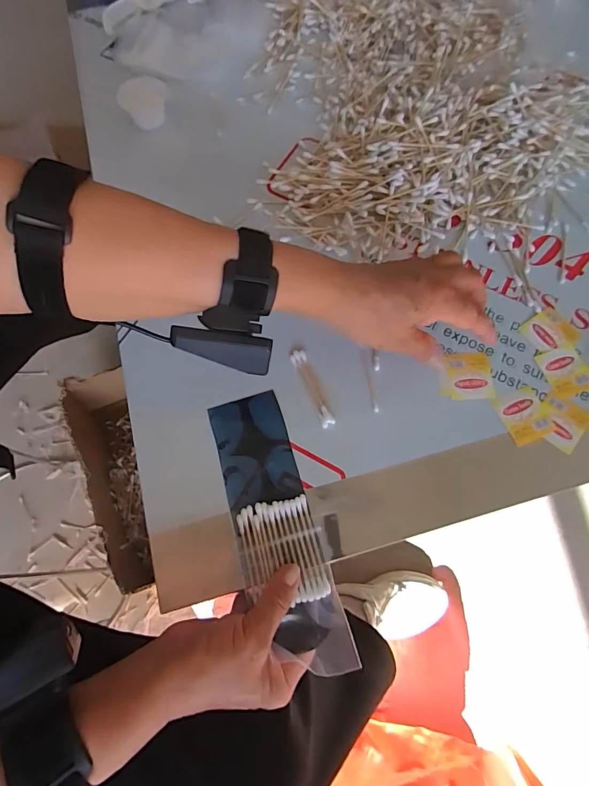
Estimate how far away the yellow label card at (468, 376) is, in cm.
36.9
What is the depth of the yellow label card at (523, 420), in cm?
35.9
